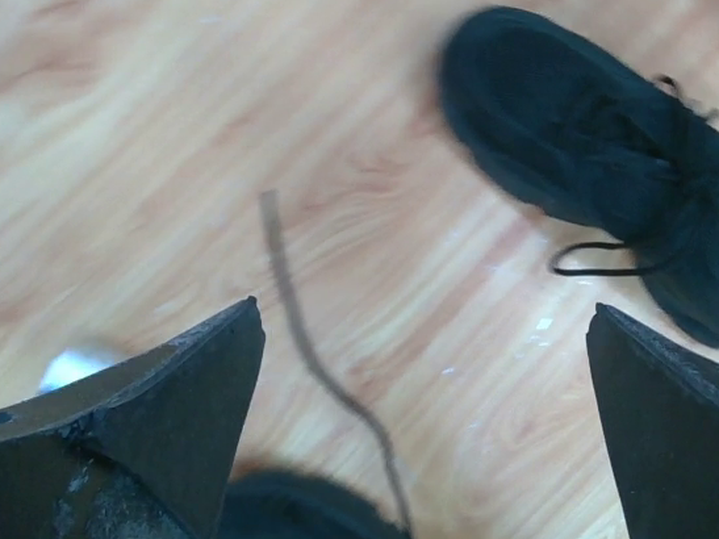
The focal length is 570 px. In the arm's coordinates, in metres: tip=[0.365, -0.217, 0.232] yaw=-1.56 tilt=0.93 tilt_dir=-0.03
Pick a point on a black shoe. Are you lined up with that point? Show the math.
Black shoe: pixel (293, 515)
Going straight down, the gripper lands at: (406, 286)
Offset right in the picture ≈ -0.062 m
Offset up in the picture ≈ -0.128 m
Picture right, in the arm's axes = (cos(yaw), sin(yaw)) = (cos(-1.56), sin(-1.56)) = (0.011, -1.000)
Picture up, in the arm's axes = (-sin(yaw), cos(yaw)) = (1.000, 0.011)
Move = offset right × picture right + offset up × picture up = -0.062 × (0.011, -1.000) + (-0.128) × (1.000, 0.011) = (-0.129, 0.061) m
Goal = tip + move = (0.365, -0.217) + (-0.129, 0.061) = (0.236, -0.156) m
Distance to move = √((-0.129)² + 0.061²) = 0.143 m
Lined up (within 0.02 m)? 0.143 ≥ 0.02, so no
